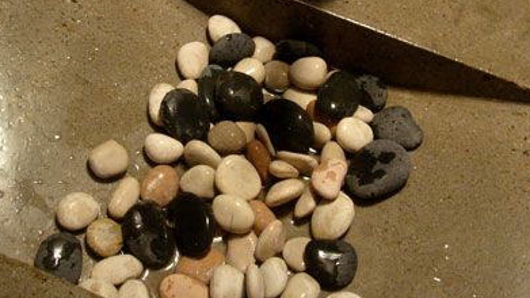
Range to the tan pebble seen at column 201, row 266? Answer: 83.5 cm.
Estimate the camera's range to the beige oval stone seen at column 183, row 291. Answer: 81.5 cm.
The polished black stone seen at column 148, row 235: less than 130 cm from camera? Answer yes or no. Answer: Yes.
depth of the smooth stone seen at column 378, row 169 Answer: 87.0 cm.
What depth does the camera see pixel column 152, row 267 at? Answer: 83.7 cm.
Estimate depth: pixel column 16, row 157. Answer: 85.2 cm.
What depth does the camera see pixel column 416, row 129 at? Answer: 90.9 cm.
